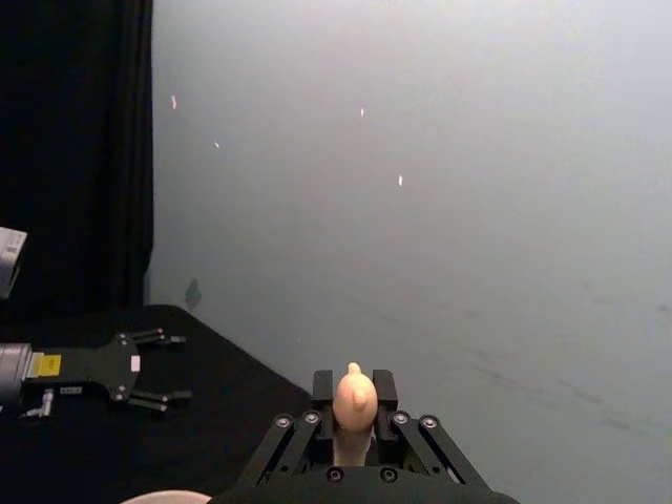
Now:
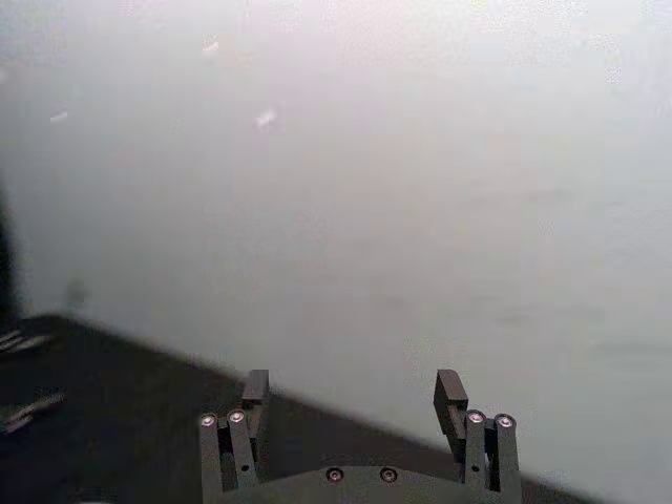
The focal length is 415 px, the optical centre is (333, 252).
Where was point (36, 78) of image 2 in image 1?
[206, 109]
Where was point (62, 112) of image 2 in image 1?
[220, 140]
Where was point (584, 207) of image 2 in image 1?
out of view
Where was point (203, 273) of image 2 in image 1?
[312, 301]
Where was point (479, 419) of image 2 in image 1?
on the gripper
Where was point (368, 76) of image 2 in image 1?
[507, 158]
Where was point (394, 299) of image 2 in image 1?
[494, 369]
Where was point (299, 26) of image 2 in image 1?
[448, 104]
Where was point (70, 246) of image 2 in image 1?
[201, 251]
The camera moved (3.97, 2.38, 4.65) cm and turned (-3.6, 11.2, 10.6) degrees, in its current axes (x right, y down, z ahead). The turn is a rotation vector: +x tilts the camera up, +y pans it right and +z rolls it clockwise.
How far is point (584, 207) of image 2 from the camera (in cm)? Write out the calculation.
Same point in image 1: out of view, so can't triangulate
Estimated depth ≈ 35.0 cm
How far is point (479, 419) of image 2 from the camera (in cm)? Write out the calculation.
Same point in image 1: it moves with the camera, so can't triangulate
Estimated depth ≈ 13.6 cm
